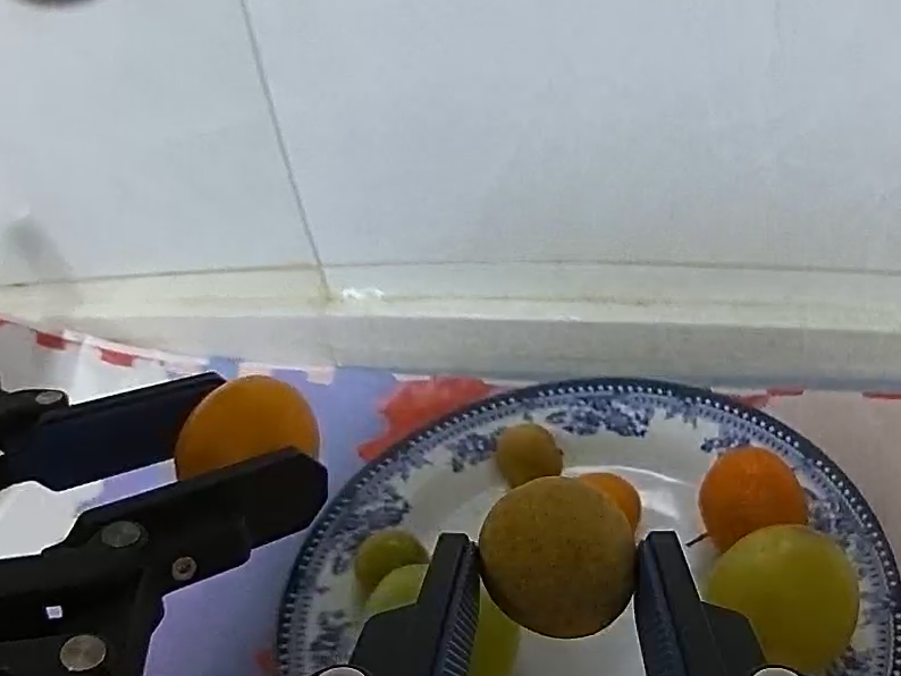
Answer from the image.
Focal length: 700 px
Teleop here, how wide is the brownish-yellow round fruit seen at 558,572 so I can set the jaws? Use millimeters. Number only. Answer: 26
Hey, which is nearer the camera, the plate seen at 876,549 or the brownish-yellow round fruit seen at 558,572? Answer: brownish-yellow round fruit
